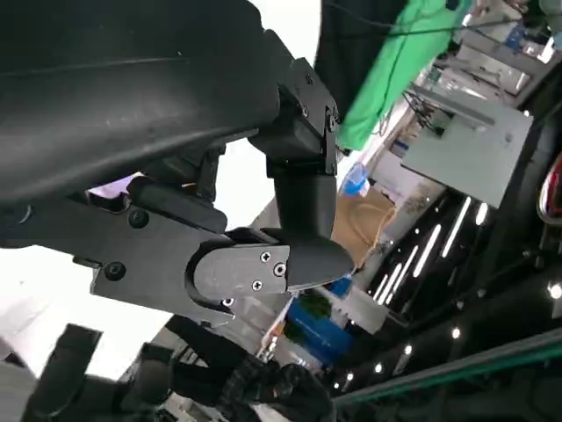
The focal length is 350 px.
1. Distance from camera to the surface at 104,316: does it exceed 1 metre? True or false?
False.
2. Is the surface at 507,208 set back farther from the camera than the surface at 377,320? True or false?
False.
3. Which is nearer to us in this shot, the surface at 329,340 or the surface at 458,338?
surface at 458,338
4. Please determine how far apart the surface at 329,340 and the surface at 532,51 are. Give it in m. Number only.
5.29
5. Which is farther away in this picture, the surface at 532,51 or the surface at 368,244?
surface at 532,51
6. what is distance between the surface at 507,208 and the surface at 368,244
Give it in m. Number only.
3.41
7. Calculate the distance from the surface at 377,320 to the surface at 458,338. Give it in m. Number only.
1.92
